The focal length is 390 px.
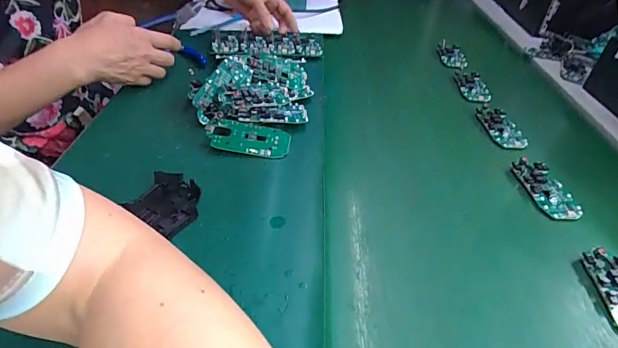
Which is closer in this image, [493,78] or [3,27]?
[3,27]

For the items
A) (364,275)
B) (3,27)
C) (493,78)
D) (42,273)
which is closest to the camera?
(42,273)

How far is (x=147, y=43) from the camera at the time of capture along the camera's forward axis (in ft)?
1.752

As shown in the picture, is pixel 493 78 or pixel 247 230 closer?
pixel 247 230

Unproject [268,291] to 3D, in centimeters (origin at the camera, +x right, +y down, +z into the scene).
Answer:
(-3.3, 9.5, 31.7)

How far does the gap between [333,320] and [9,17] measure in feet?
1.691

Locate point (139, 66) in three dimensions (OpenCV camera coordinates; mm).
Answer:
(-231, -146, 534)

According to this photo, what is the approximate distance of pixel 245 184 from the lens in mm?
418

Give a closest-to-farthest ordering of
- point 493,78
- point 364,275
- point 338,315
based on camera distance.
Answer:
1. point 338,315
2. point 364,275
3. point 493,78

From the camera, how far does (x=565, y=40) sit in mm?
770

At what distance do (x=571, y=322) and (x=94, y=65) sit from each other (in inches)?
22.86

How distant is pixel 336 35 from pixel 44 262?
2.316 ft

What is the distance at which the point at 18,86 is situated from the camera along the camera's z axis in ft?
1.623

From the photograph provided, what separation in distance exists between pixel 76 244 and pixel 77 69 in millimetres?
390

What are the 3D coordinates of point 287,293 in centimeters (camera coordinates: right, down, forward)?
(-1.7, 9.7, 31.8)

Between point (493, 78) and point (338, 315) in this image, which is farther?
point (493, 78)

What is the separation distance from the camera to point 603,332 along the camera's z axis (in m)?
0.313

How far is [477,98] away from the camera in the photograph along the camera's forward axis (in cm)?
60.2

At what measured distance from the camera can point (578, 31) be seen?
0.788 metres

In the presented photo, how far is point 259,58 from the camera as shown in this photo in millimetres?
533

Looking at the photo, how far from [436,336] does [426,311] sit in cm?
2.2

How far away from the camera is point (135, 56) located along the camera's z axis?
20.80 inches

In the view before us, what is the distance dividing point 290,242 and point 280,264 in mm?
29
